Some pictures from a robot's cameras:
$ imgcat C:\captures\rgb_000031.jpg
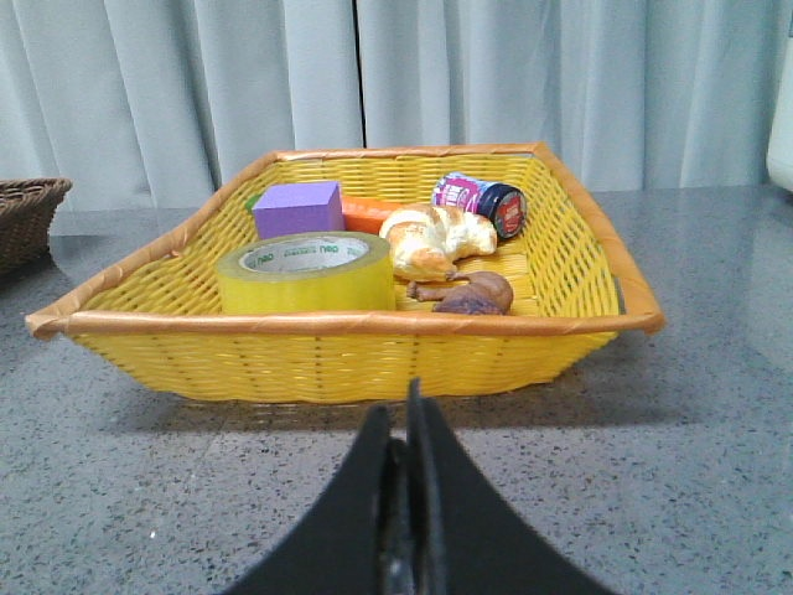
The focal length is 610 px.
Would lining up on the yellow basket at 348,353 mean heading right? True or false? False.
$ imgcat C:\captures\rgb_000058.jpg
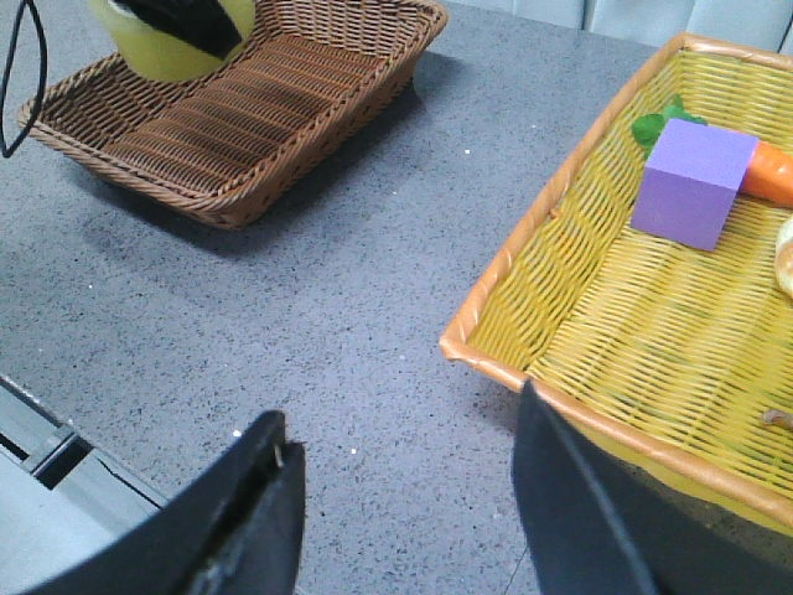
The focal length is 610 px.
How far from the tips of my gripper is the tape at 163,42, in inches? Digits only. 15.9
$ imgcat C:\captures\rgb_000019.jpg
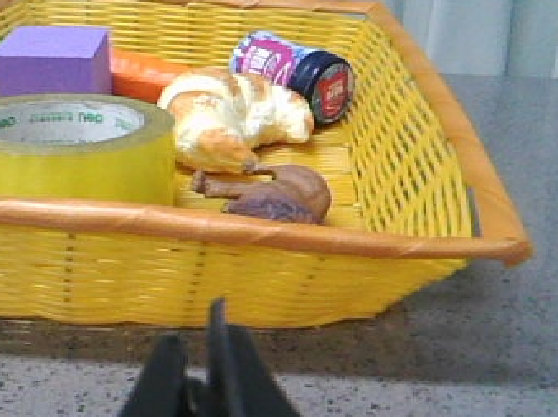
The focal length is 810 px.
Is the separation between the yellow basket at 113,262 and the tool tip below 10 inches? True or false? True.
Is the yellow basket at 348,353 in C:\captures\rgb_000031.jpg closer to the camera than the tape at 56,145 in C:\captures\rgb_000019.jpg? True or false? True.
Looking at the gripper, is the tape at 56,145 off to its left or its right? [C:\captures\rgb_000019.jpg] left
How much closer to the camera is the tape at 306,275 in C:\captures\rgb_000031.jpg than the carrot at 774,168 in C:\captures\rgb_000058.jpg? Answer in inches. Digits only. 3.9
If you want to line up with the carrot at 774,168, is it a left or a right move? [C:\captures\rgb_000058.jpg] right
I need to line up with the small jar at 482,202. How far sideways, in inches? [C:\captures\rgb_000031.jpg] 2.8 right
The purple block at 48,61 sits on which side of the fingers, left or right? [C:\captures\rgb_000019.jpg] left
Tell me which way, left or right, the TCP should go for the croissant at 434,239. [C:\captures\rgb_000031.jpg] right
